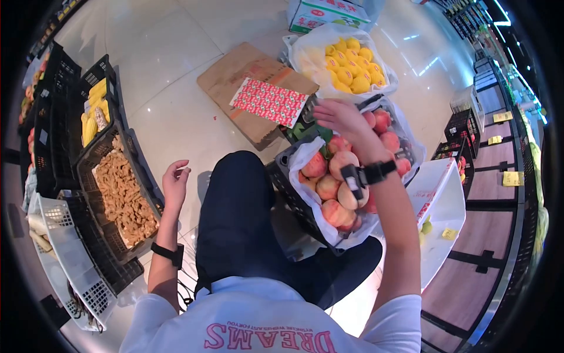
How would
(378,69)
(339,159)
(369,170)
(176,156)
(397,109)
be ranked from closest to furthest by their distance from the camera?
1. (369,170)
2. (339,159)
3. (397,109)
4. (176,156)
5. (378,69)

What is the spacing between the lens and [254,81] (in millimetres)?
643

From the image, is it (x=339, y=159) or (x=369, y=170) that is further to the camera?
(x=339, y=159)

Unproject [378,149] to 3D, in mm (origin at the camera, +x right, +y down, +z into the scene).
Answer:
(169, -29, 280)

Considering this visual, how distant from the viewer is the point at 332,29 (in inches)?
24.14

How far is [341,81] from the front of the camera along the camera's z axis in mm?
672

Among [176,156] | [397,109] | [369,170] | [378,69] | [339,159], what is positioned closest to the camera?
[369,170]

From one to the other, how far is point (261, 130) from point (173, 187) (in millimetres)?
332

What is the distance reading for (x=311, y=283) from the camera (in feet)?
1.318

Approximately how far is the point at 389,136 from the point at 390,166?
0.340 metres

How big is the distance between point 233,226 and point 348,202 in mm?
298

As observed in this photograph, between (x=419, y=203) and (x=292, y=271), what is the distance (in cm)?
58.7

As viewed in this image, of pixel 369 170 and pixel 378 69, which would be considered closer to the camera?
pixel 369 170

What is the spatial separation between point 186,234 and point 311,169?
1.828 feet

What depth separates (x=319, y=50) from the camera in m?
0.617

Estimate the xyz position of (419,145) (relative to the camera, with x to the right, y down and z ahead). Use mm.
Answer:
(489, -73, 492)

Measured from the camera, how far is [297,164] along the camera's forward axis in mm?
445

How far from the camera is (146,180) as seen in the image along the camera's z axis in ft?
1.974

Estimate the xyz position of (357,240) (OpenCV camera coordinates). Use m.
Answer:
(0.223, 0.211, 0.457)

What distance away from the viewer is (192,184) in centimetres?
65.3

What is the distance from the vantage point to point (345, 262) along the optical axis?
1.492ft

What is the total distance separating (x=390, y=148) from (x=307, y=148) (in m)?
0.321
